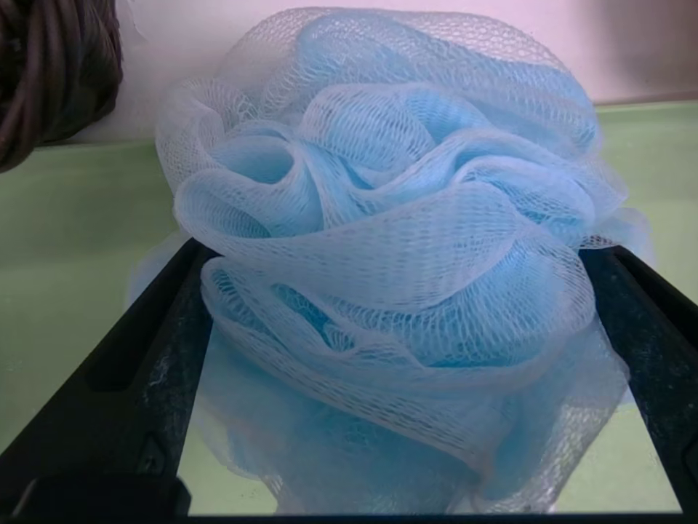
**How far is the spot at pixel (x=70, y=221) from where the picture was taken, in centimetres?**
18.9 cm

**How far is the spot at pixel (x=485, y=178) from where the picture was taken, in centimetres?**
9.3 cm

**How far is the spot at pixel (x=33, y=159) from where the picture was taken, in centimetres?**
18.6 cm

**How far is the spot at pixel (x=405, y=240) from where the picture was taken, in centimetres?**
8.6 cm

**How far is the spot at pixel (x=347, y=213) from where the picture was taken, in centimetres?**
9.1 cm

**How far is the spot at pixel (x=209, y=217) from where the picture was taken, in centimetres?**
9.6 cm

